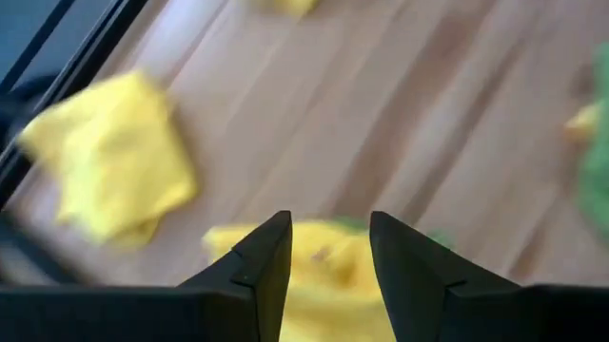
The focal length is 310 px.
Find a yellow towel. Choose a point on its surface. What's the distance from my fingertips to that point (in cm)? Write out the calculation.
Where the fingertips would meet: at (335, 227), depth: about 11.0 cm
Yellow towel: at (100, 139), depth: about 30.7 cm
Forward = object depth - fingertip depth = 30.7 - 11.0 = 19.7 cm
Right of the fingertips: about -21.7 cm
Down from the fingertips: about -5.4 cm
Distance = sqrt(forward^2 + right^2 + down^2) = sqrt(19.7^2 + (-21.7)^2 + (-5.4)^2) = 29.8 cm
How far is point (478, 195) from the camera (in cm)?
29.3
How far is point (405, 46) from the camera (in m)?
0.326
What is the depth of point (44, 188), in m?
0.360
